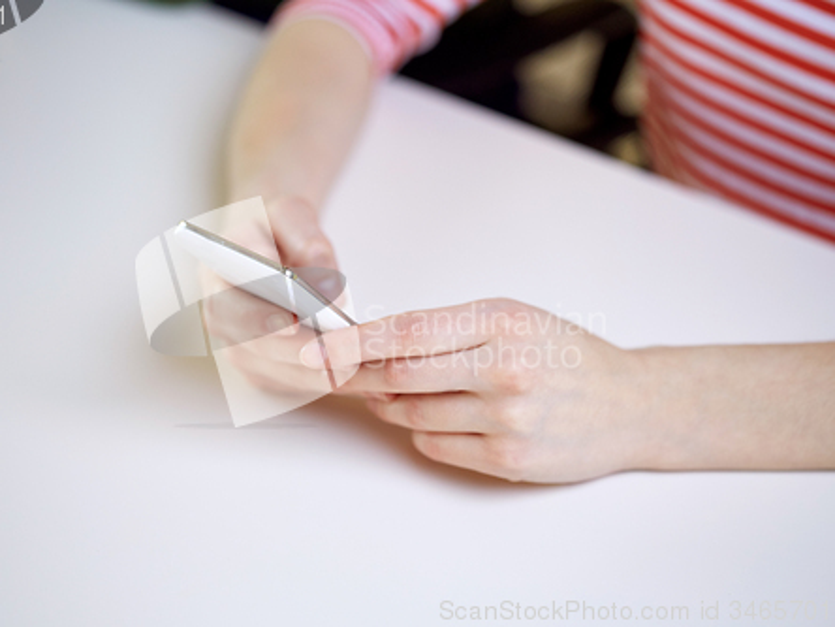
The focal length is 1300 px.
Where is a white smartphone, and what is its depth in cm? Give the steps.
Pixel: (262, 277)
Endpoints: (175, 228), (348, 326)
Span in pixels = sqrt((348 - 175)^2 + (326 - 228)^2) = 199 px
True span ≈ 10.0 cm
Distance from the camera = focal length * true span / span in pixels = 1300 * 10.0 / 199 = 65.3 cm
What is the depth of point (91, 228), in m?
0.852
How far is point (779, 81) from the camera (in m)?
0.947
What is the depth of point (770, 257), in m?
0.873
